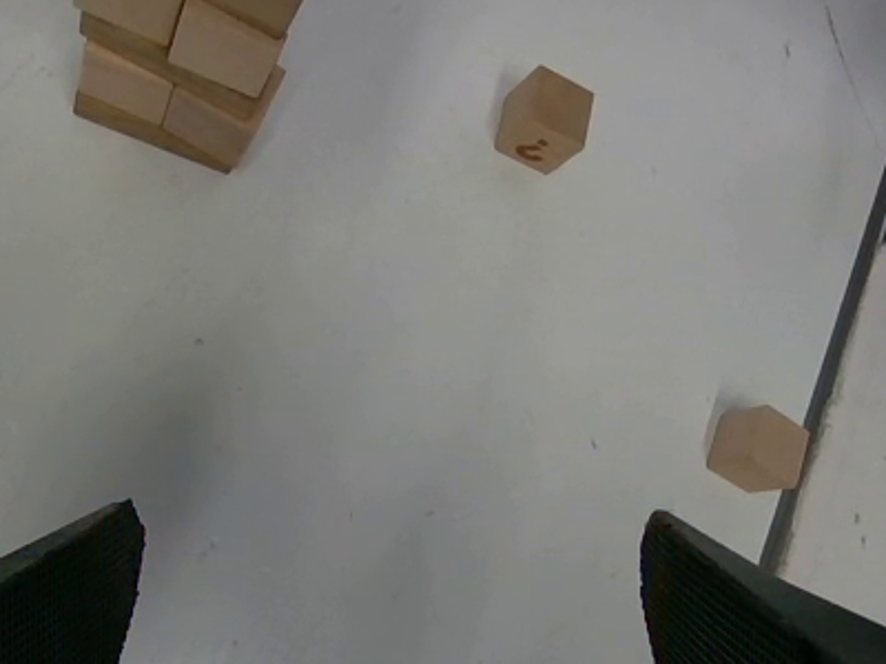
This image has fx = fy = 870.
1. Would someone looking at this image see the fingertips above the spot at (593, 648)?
yes
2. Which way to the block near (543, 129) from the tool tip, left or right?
right
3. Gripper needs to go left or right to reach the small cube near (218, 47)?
left
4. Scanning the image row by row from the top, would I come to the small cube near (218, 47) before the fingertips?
yes
